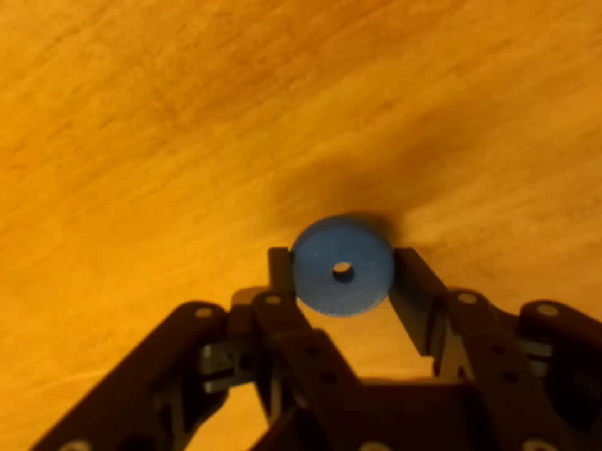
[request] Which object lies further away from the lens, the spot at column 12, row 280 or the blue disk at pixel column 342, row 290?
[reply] The spot at column 12, row 280
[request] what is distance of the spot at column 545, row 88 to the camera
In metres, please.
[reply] About 0.153 m
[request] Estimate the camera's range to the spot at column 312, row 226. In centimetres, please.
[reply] About 16.4 cm
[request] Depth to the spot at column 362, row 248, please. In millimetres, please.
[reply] About 159 mm
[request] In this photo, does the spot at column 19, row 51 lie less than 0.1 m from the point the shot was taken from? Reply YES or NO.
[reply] NO
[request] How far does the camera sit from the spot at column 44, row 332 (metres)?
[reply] About 0.224 m
